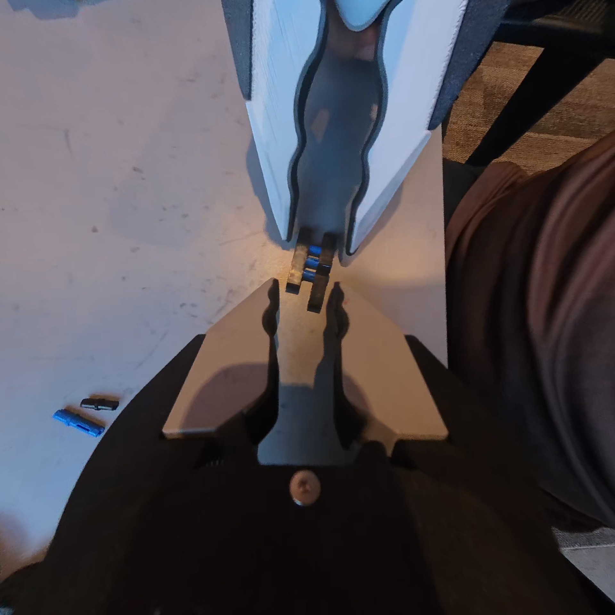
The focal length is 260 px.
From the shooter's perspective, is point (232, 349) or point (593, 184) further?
point (593, 184)

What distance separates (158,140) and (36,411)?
166mm

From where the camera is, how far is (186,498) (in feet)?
0.158

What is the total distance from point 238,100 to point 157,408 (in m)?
0.184

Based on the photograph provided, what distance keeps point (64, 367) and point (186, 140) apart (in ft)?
0.483

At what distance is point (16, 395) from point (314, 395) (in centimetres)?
15.8

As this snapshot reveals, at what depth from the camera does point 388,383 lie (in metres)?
0.076

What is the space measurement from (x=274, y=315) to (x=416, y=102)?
101 millimetres

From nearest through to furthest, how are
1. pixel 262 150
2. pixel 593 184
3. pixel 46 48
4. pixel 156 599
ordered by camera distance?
1. pixel 156 599
2. pixel 262 150
3. pixel 46 48
4. pixel 593 184

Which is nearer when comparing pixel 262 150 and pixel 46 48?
pixel 262 150

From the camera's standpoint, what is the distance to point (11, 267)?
0.463 feet

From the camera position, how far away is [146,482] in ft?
0.177

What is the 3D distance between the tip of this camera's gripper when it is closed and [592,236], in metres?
0.177

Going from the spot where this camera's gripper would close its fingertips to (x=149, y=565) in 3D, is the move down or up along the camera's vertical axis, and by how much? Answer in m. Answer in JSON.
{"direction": "down", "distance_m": 0.056}

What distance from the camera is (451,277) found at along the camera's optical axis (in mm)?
246

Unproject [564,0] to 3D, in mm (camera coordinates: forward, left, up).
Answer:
(188, -188, 224)

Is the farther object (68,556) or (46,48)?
(46,48)

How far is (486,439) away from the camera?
0.062 metres

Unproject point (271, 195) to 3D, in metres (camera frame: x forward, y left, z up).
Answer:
(0.132, 0.018, 0.058)

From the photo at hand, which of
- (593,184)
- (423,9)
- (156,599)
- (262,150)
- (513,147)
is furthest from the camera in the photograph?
(513,147)

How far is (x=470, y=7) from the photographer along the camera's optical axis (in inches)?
3.30

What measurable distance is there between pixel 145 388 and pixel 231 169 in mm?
138

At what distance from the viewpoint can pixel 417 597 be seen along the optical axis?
38 mm

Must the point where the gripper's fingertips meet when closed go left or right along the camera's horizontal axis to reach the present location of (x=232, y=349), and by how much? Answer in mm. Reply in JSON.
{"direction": "left", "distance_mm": 25}

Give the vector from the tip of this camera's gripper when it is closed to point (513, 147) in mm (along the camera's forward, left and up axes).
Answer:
(818, -775, 587)

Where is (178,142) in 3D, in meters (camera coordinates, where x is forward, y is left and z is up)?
(0.157, 0.078, 0.101)

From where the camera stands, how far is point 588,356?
6.03 inches
